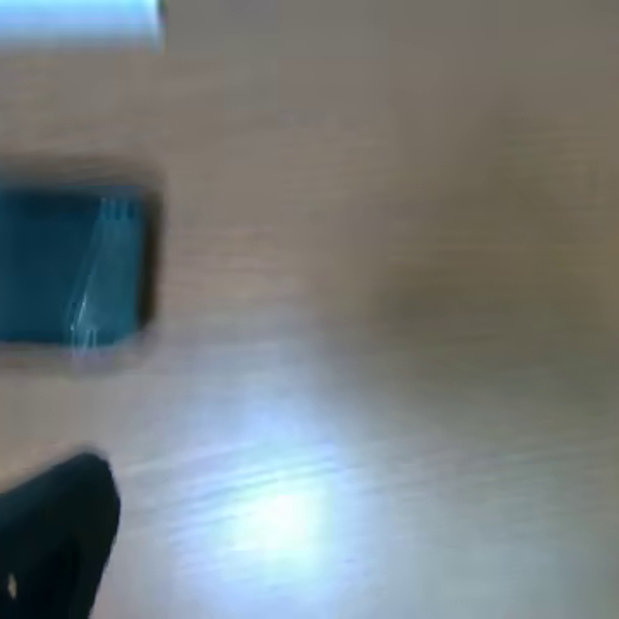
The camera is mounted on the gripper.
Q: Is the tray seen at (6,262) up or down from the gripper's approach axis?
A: Down
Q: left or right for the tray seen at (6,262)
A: Left
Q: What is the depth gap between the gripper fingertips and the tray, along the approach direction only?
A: 307 mm
